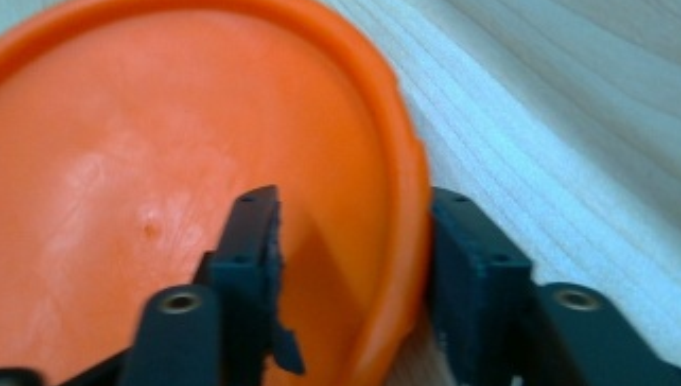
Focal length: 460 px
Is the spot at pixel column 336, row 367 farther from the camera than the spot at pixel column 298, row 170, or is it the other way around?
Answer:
the spot at pixel column 298, row 170
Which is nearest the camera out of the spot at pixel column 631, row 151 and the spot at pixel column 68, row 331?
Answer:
the spot at pixel column 68, row 331
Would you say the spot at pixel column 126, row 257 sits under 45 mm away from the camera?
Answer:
no
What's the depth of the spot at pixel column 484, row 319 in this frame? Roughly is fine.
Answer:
about 70 mm
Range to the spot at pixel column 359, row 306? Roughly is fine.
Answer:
about 91 mm
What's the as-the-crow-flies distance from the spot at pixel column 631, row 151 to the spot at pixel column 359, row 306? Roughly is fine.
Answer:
about 80 mm
